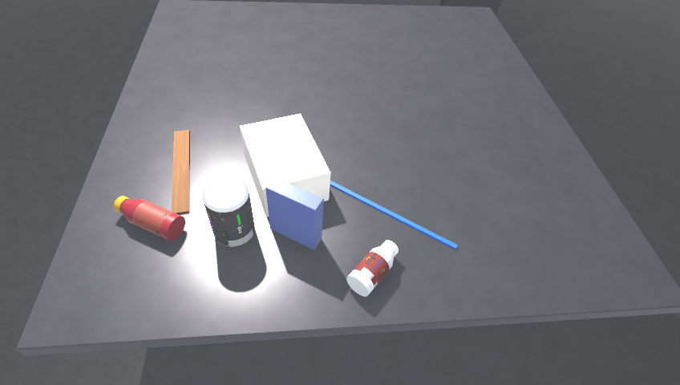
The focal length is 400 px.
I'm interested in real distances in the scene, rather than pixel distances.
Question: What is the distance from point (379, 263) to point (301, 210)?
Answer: About 16 centimetres

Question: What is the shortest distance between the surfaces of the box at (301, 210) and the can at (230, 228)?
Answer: About 3 centimetres

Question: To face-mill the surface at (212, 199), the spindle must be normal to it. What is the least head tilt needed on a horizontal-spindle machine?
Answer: About 89 deg

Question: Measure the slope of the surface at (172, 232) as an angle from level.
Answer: About 90 deg

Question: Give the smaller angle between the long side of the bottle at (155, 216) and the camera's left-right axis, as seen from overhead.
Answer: About 24 deg

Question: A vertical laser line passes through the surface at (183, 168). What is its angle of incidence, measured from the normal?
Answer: About 0 deg

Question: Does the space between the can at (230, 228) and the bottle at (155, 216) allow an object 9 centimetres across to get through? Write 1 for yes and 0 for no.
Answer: 0

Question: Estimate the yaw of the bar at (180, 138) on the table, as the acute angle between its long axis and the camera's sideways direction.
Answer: About 77 deg

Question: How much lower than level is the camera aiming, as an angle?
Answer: About 50 deg

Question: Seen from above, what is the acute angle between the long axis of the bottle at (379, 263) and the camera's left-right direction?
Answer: About 51 deg

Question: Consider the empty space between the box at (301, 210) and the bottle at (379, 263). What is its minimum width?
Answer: About 8 centimetres

